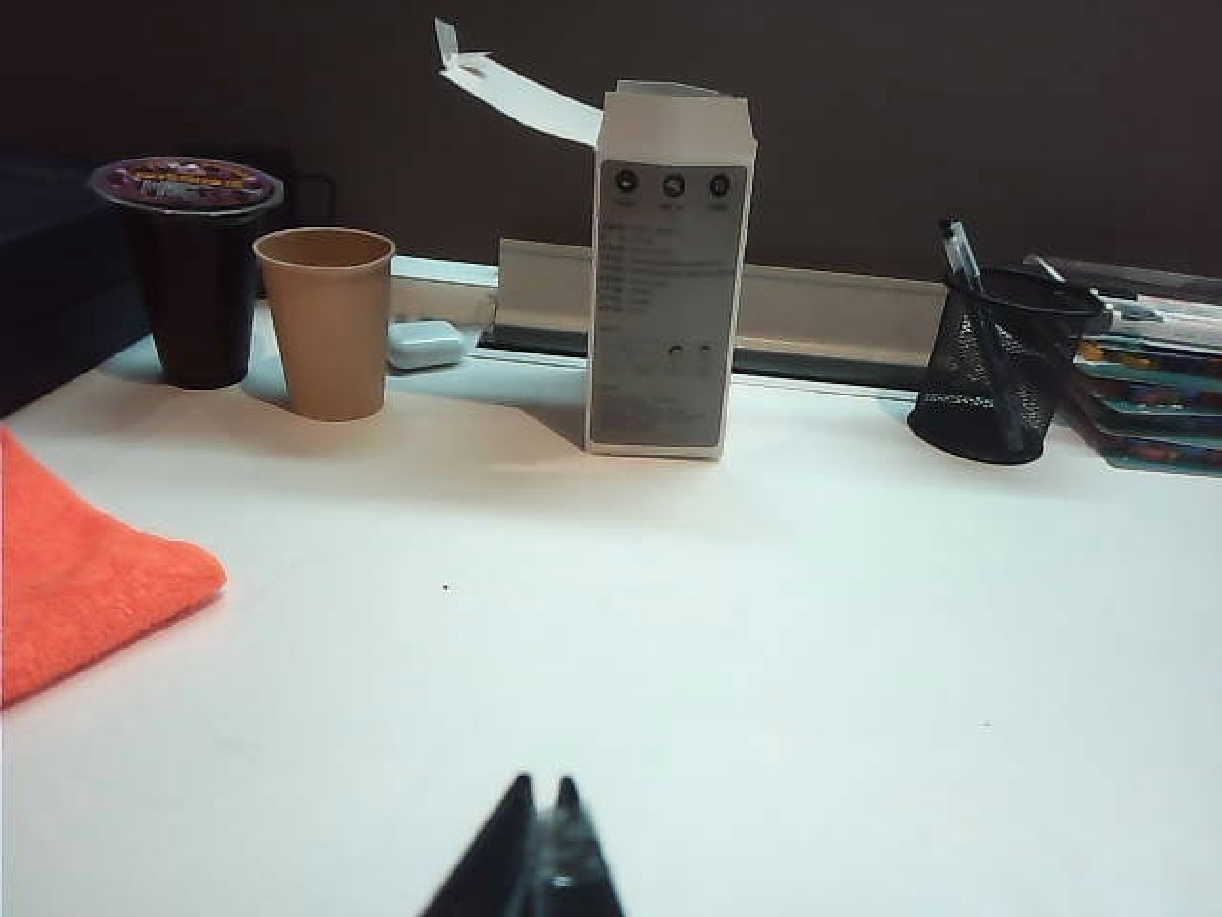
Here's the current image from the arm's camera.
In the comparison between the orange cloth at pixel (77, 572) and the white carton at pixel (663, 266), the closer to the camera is the orange cloth.
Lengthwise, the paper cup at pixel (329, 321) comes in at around 11 centimetres.
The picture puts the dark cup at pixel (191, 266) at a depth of 47 centimetres.
